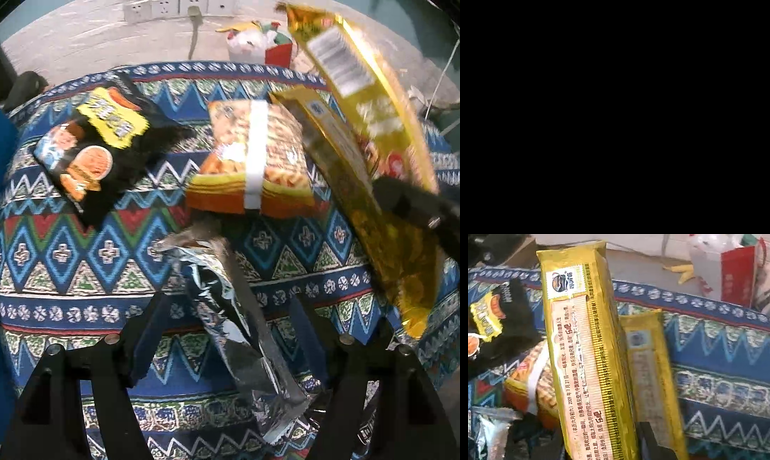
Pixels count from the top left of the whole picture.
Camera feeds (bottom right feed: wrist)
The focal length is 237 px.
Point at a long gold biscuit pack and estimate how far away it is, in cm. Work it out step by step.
Position in the image: (592, 397)
Opposite edges: (563, 432), (633, 420)
Apparent size = √((633 - 563)² + (432 - 420)²) = 71 px
Real size ≈ 2.9 cm
Distance = focal length · real size / apparent size = 237 · 2.9 / 71 = 9.7 cm
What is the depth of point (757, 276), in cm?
56.6
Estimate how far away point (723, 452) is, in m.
0.164
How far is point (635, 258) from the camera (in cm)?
81.7
